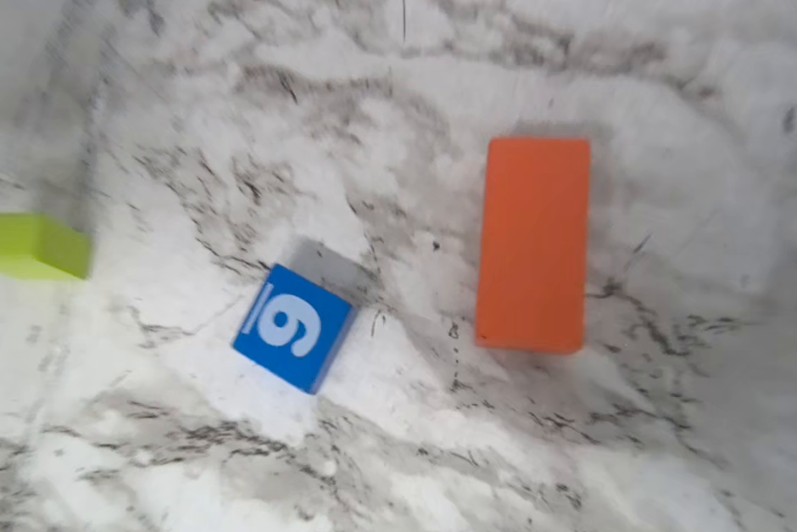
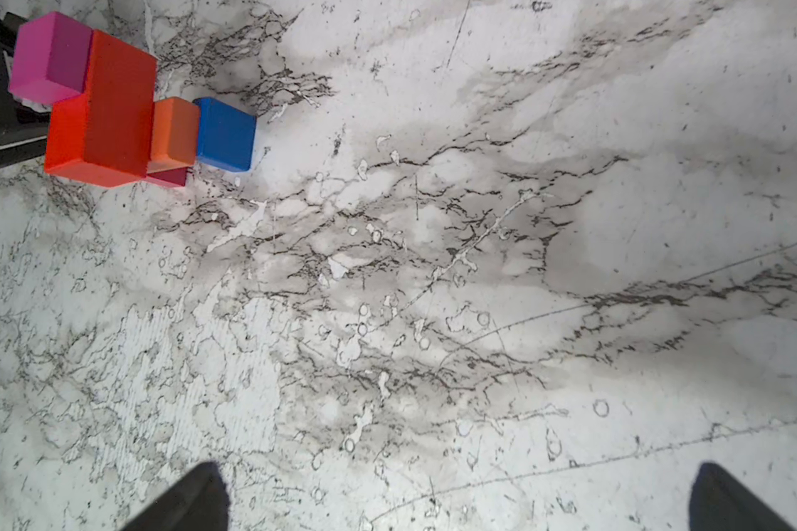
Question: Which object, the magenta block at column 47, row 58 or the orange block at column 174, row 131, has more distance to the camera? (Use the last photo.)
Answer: The farther one is the orange block.

